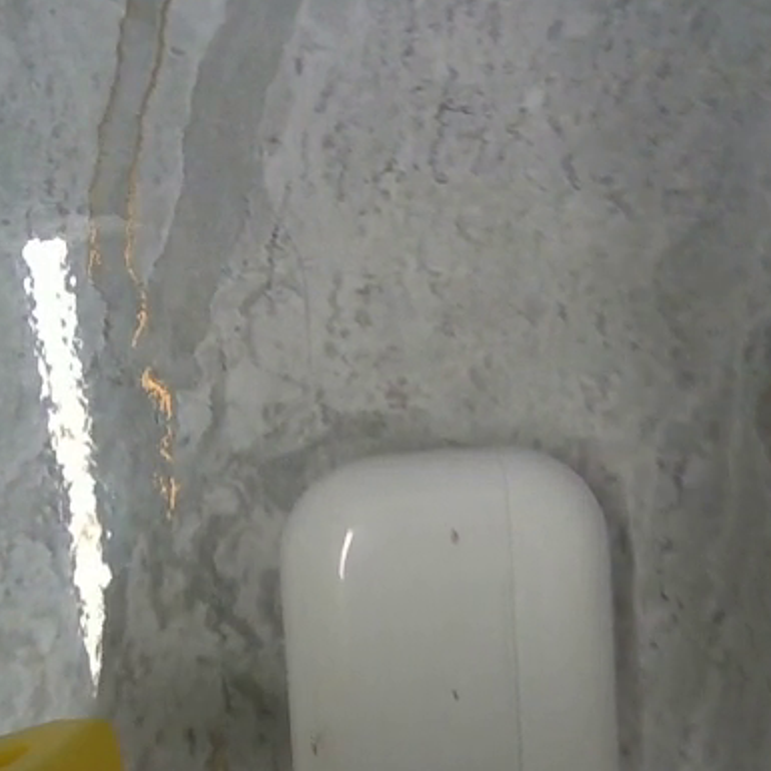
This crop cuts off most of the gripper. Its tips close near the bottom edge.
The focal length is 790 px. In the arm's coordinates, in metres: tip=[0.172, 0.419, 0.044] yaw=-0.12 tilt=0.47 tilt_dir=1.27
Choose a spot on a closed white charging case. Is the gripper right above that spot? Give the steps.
Closed white charging case: pixel (451, 661)
Spot straight below the gripper: (449, 735)
Error right in the image ≈ 0.001 m
Error up in the image ≈ 0.009 m
Image right, in the arm's axes = (cos(yaw), sin(yaw)) = (cos(-0.12), sin(-0.12)) = (0.993, -0.120)
Image up, in the arm's axes = (-sin(yaw), cos(yaw)) = (0.120, 0.993)
Move = error right × image right + error up × image up = 0.001 × (0.993, -0.120) + 0.009 × (0.120, 0.993) = (0.002, 0.009) m
Goal = tip + move = (0.172, 0.419) + (0.002, 0.009) = (0.174, 0.428) m
Length of the move = √(0.002² + 0.009²) = 0.009 m
Lined up (within 0.02 m)? 0.009 < 0.02, so yes
